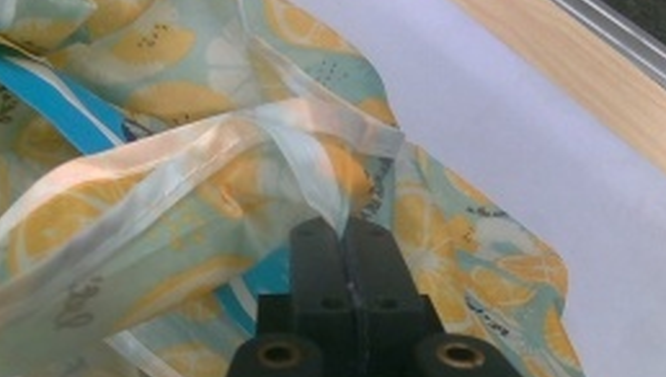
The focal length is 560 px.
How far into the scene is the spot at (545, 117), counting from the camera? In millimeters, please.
The spot at (545, 117) sits about 413 mm away.
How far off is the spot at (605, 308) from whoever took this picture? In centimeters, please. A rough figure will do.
Roughly 36 cm.
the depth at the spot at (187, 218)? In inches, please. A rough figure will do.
It's about 4 in away.
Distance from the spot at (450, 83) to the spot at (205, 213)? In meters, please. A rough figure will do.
About 0.34 m, straight-line.
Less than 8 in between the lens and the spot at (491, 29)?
no
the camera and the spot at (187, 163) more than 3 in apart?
yes
